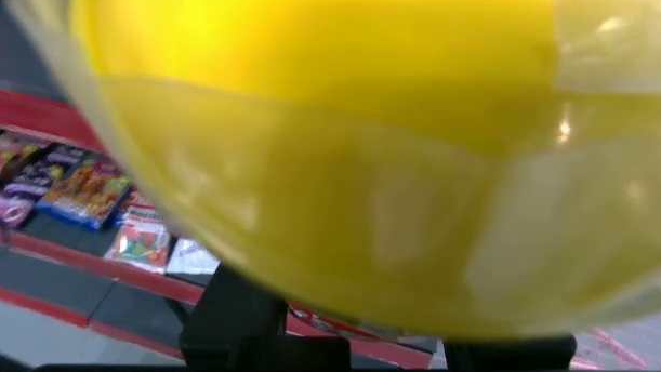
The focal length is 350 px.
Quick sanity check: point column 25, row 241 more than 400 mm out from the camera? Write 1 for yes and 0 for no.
1
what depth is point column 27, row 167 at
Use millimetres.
Close to 812 mm.
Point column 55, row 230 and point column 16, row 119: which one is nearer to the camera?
It's point column 16, row 119.
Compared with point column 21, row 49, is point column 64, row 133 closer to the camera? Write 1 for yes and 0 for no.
1
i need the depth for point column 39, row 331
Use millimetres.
1054 mm.
